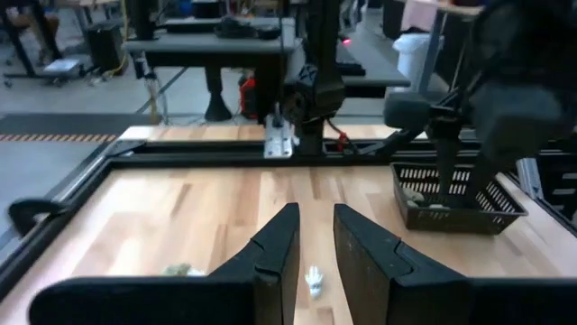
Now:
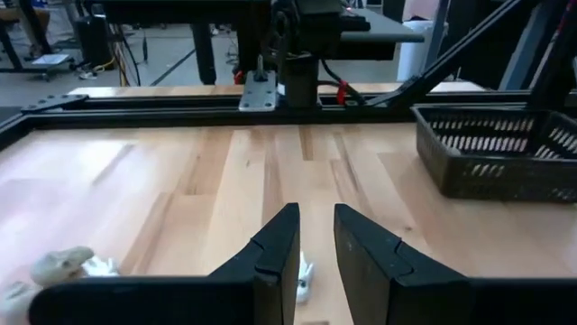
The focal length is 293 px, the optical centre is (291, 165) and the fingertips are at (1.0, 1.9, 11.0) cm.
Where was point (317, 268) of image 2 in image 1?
[326, 278]
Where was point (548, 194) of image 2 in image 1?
[476, 229]
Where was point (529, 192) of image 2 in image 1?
[464, 228]
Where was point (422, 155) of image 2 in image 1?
[396, 197]
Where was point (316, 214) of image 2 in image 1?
[324, 241]
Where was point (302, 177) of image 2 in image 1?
[313, 213]
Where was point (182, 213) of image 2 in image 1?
[236, 241]
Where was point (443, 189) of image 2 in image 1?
[406, 224]
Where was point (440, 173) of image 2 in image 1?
[405, 213]
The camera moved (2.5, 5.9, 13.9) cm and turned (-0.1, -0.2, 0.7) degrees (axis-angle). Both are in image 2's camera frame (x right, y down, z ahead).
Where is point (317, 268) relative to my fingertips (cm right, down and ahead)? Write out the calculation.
Match in image 1: (326, 278)
Lens distortion: small, but the point shifts too little to triangulate reliably
Depth by eye ~ 20.9 cm
Right of the camera = (x - centre x) * depth / focal length = (317 - 291) * 20.9 / 293 = 1.9 cm
Down from the camera = (y - centre y) * depth / focal length = (268 - 165) * 20.9 / 293 = 7.3 cm
Offset = (right, down, depth) - fingertips = (1.9, 7.3, 20.9) - (1.0, 1.9, 11.0) = (0.9, 5.4, 9.9) cm
Would the fingertips close on that exact spot? no
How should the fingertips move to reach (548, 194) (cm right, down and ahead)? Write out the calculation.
Match in image 1: (476, 229)
Lens distortion: small
Corrected for the turn = (476, 229) rotated by (0.1, 0.2, -0.7) degrees = (478, 226)
Parallax in x = 478 - 548 = -70 px
Pixels from centre = 478 - 291 = 187 px
Depth = (focal length * move right - pixels from centre * move ahead) / parallax = (293 * 2.5 - 187 * 13.9) / (-70) = (732.5 - 2599.3) / (-70) = -1866.8 / (-70) = 26.7 cm
Right of the camera ~ 23.8 cm
Down from the camera ~ 2.7 cm
Offset = (right, down, depth) - fingertips = (23.8, 2.7, 26.7) - (1.0, 1.9, 11.0) = (22.8, 0.8, 15.7) cm
Would the fingertips close on that exact spot? no
